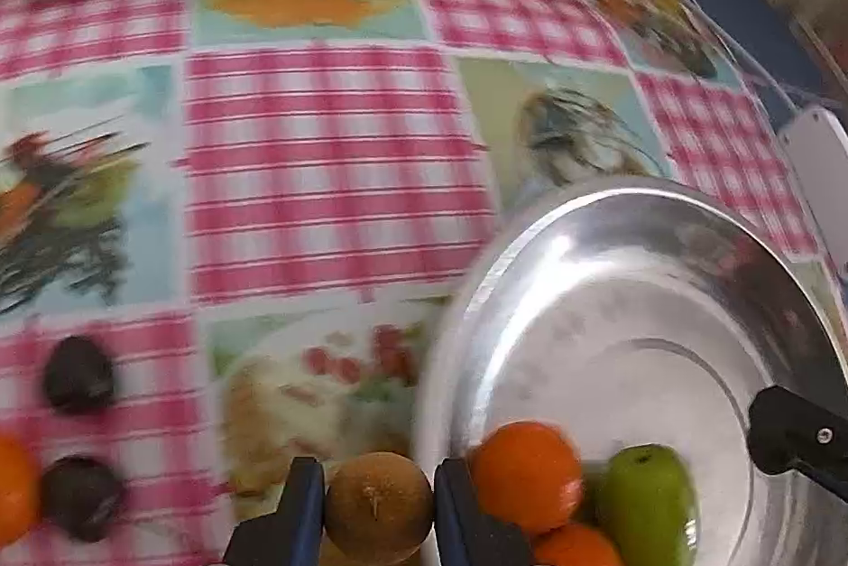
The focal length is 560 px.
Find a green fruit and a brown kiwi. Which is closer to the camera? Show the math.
Green fruit: at (649, 519), depth ≈ 15.5 cm
Brown kiwi: at (378, 517), depth ≈ 10.7 cm
Comparison: 10.7 < 15.5
Answer: brown kiwi
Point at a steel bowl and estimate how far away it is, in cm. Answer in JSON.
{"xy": [760, 269], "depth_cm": 21.3}
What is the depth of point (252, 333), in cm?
18.3
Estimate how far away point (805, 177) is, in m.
0.280
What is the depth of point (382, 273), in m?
0.200
